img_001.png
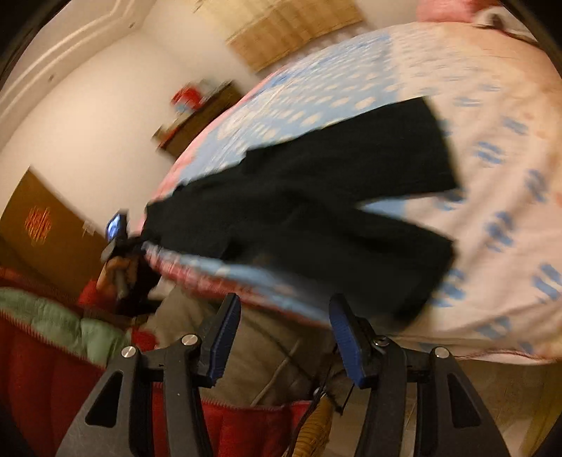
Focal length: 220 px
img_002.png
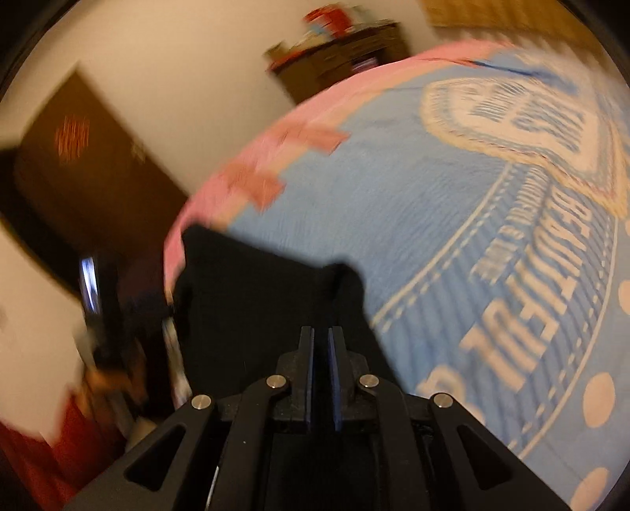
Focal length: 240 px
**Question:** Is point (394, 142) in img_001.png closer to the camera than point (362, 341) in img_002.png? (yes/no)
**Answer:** No

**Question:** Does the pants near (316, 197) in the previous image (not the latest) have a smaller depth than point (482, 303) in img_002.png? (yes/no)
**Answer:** No

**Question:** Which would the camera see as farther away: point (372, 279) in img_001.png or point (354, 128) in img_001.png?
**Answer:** Point (354, 128) in img_001.png

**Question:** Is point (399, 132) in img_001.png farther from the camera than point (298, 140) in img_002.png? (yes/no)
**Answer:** No

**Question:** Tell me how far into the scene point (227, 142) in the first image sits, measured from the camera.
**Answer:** ~56.8cm

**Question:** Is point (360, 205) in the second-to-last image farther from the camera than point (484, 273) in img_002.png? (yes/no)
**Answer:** Yes

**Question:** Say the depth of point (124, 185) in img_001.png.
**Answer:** ~191.8cm

